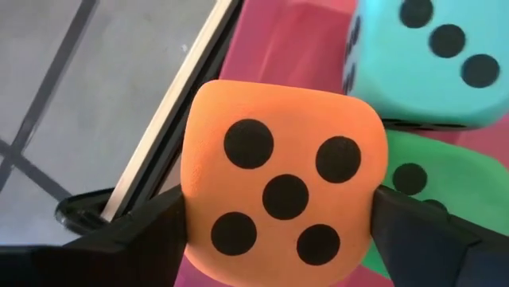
To get closer to the teal die located at column 426, row 59, which way should the gripper slide sideways in the camera's view, right or left?
Answer: Right.
Would the centre of the photo get closer to the green die located at column 430, row 187 if the green die located at column 430, row 187 were nudged slightly rightward?
Answer: No.
Trimming the picture strip by strip from its top, does the teal die located at column 426, row 59 survive longer than the orange die located at column 277, row 195?
Answer: No.
If the orange die located at column 277, row 195 drifted to the right in the image and the green die located at column 430, row 187 didn't move, would the two get closer horizontally?
Answer: Yes.
Compared with the teal die located at column 426, row 59, which side edge of the frame is the orange die located at column 277, row 195 farther from, right or left?
Answer: Right.
